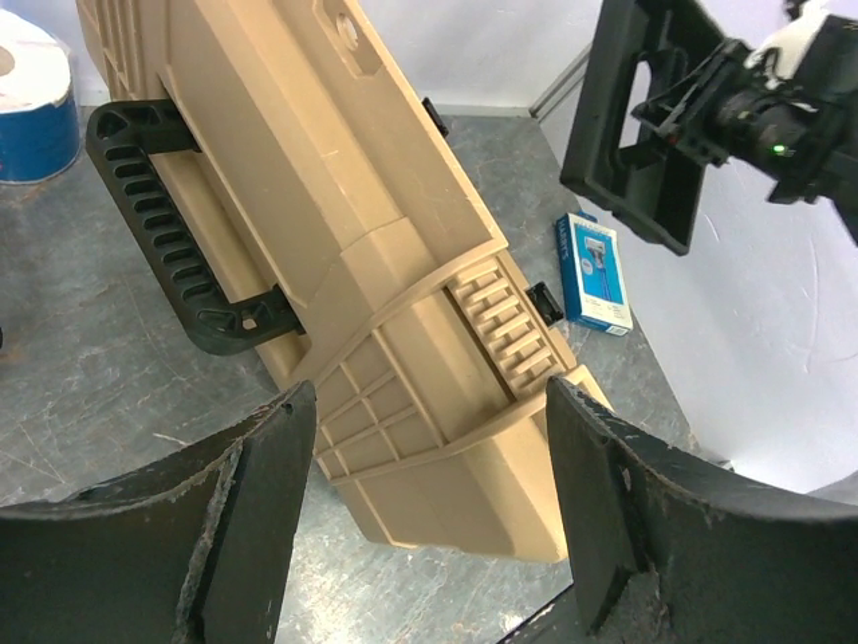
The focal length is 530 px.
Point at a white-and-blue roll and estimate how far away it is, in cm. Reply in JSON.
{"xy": [40, 137], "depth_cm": 46.3}
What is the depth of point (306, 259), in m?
0.230
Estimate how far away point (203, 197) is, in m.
0.296
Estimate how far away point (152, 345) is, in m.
0.509
